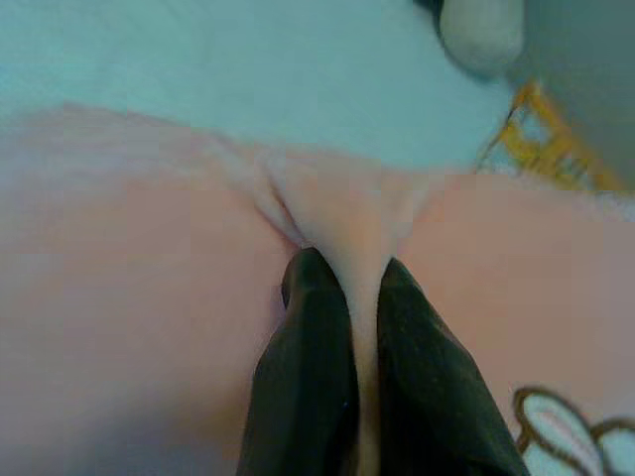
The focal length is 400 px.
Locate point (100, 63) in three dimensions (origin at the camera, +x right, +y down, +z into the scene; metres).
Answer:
(-0.193, -0.154, 0.361)

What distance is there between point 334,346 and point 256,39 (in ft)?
1.681

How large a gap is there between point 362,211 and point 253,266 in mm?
35

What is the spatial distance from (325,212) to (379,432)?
48 millimetres

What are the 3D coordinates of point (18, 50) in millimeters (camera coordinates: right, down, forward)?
(-238, -149, 324)

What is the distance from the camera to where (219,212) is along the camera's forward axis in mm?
118

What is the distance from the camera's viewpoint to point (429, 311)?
67 mm

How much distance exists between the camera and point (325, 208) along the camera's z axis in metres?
0.095

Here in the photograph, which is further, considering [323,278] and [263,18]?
[263,18]

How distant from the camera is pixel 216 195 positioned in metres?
0.122

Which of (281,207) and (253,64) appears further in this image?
(253,64)

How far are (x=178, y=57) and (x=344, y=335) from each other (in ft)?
1.411

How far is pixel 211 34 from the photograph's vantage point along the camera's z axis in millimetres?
458

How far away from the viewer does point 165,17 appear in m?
0.430

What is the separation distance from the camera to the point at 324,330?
64 mm

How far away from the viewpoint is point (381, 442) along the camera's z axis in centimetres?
6.3

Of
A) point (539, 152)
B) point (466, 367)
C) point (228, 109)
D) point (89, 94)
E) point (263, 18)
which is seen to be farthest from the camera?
point (539, 152)

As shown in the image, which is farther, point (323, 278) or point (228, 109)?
point (228, 109)

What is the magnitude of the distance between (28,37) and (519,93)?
886mm

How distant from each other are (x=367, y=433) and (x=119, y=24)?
17.81 inches

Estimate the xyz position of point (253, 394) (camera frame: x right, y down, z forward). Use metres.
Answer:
(-0.010, 0.024, 0.062)

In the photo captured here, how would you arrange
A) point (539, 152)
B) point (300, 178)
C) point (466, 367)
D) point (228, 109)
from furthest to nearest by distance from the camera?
point (539, 152)
point (228, 109)
point (300, 178)
point (466, 367)

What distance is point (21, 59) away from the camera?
1.057ft
